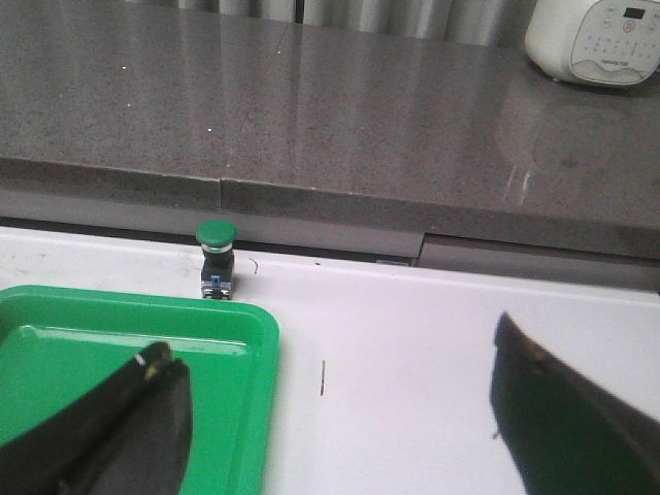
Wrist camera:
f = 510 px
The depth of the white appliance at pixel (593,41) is eighty centimetres.
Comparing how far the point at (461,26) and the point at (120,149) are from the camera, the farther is the point at (461,26).
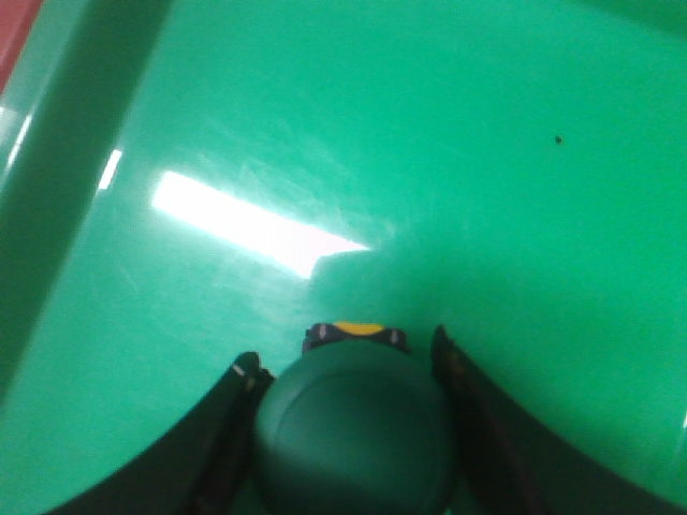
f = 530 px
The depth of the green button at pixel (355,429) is nine centimetres.
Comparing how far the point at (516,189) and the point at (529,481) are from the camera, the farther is the point at (516,189).
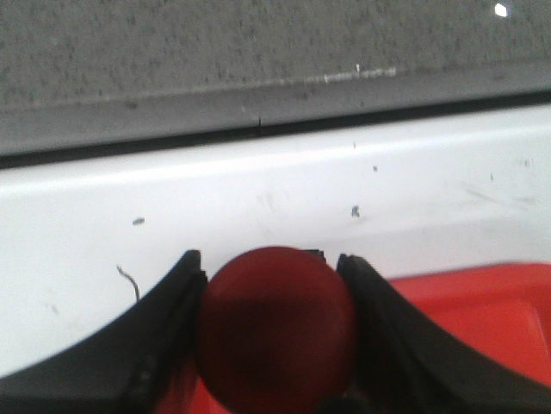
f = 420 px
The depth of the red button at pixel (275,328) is nine centimetres.
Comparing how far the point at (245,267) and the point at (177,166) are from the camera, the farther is the point at (177,166).
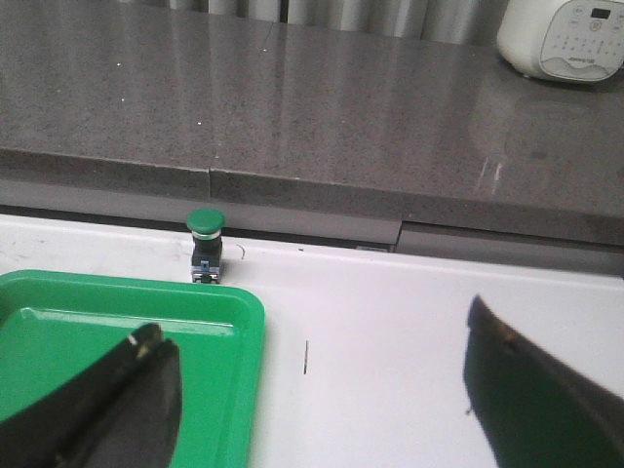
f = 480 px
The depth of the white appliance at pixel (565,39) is eighty centimetres.
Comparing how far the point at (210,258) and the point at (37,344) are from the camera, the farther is the point at (210,258).
